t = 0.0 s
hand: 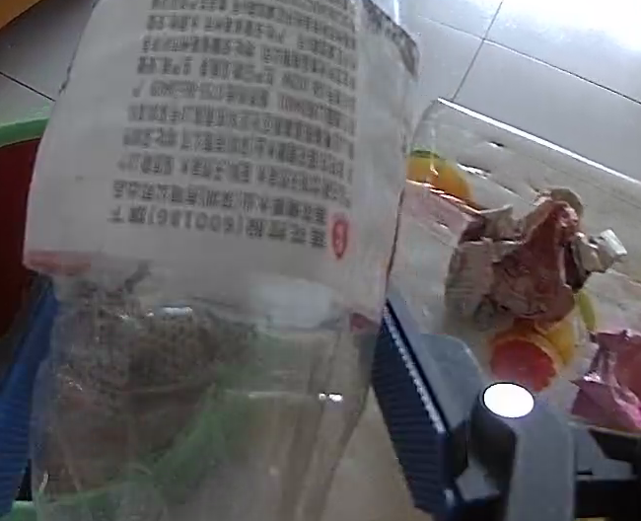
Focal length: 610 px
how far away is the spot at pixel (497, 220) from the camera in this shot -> Close to 12 inches.
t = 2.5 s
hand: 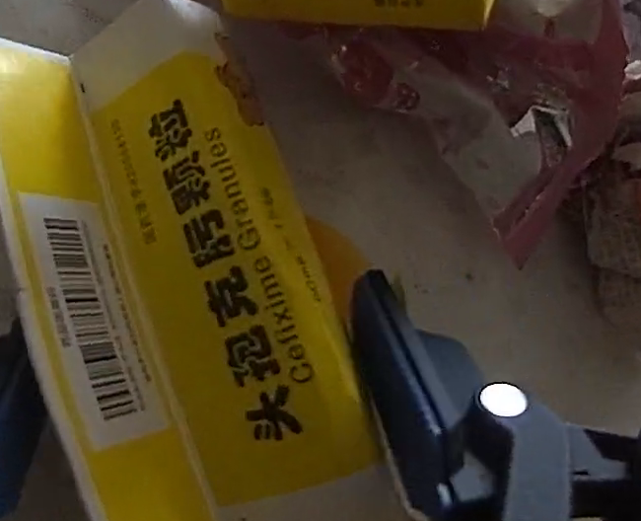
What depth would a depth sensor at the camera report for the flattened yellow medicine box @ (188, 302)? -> Estimated at 4 inches.
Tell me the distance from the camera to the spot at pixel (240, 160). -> It's roughly 4 inches from the lens.
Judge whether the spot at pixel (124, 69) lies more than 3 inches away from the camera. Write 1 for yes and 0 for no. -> 1
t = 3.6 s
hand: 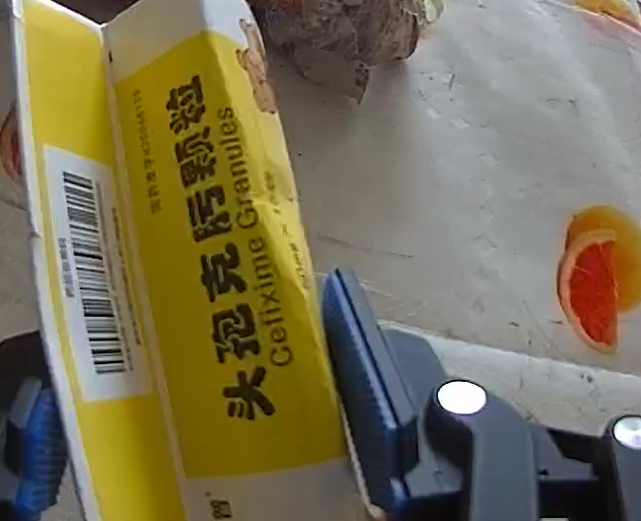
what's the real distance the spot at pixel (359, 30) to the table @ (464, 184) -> Around 3 inches, point to point.
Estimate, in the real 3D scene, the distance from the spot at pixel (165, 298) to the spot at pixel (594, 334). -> 8 inches
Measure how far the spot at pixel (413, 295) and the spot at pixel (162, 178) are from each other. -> Just about 6 inches.
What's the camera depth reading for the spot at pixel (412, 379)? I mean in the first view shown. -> It's 4 inches away.
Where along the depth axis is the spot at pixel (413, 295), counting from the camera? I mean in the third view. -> That's 9 inches.
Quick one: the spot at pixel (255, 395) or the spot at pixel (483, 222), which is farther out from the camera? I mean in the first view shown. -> The spot at pixel (483, 222) is further.
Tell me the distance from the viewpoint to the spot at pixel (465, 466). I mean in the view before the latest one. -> Roughly 3 inches.
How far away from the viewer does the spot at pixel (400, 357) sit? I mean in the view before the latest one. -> 4 inches.
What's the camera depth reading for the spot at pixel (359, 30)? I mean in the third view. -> About 9 inches.
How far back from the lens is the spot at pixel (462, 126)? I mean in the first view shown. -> About 15 inches.
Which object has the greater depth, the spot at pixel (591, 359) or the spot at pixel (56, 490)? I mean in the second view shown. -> I'd go with the spot at pixel (591, 359).
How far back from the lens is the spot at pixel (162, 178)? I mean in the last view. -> I'd estimate 4 inches.
